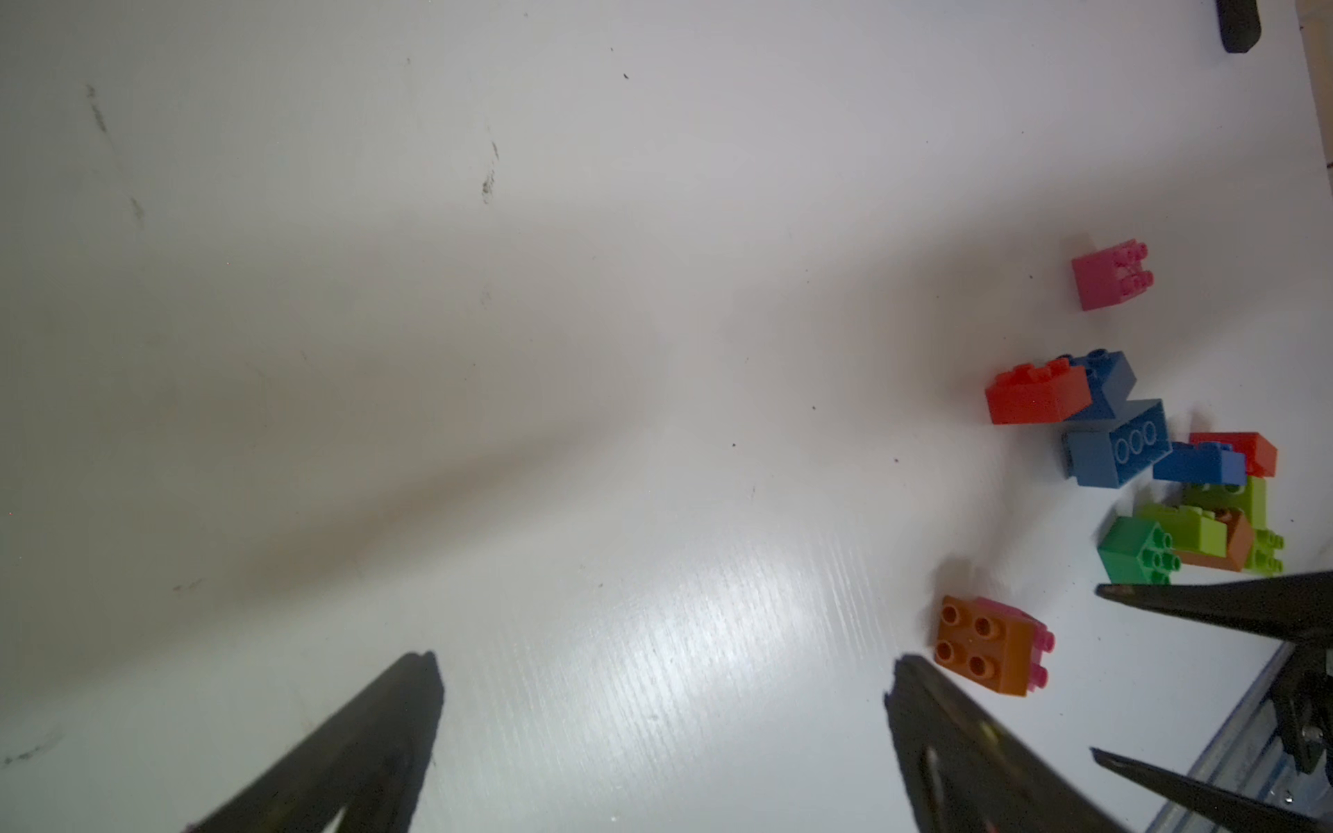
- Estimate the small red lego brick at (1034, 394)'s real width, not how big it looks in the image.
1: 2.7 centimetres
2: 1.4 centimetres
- 1
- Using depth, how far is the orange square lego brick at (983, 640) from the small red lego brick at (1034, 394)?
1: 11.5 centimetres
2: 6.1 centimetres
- 1
